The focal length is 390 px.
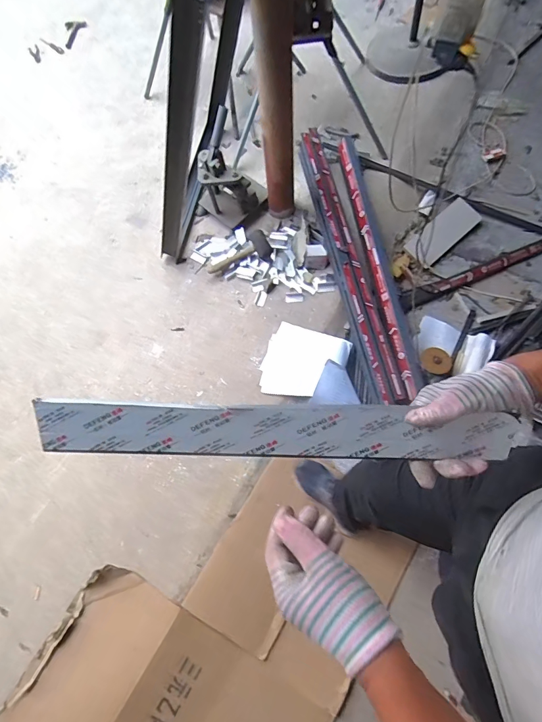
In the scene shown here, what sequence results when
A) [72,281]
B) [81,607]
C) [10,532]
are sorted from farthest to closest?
[72,281]
[10,532]
[81,607]

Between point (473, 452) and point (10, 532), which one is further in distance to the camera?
point (10, 532)

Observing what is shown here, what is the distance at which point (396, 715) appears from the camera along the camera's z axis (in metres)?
0.29

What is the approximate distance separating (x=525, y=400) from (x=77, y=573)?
52.23 inches

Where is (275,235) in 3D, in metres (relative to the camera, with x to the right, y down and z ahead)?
(0.018, -0.528, 1.633)

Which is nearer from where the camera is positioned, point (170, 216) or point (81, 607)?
point (81, 607)

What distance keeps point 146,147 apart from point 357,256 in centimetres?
122.1

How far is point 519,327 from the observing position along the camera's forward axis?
1476 mm

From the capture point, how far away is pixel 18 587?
1.21 meters

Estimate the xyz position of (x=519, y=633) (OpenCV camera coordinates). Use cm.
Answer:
(21.2, 23.2, 32.9)

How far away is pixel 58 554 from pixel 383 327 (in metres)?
1.32

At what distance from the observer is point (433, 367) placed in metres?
1.37

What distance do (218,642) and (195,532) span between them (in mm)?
309

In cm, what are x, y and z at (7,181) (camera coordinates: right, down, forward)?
(-127.0, -86.4, 186.7)

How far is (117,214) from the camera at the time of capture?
1789mm

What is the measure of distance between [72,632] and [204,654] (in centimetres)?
39.2

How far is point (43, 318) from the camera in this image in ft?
5.30

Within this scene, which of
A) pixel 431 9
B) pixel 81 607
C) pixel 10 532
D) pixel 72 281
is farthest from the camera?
pixel 431 9

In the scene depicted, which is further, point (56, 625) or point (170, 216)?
point (170, 216)

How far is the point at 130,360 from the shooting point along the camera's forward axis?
149.1 cm

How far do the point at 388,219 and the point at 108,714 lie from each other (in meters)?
1.92

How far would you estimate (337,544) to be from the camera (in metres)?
0.41

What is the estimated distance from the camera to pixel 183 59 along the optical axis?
0.86 meters
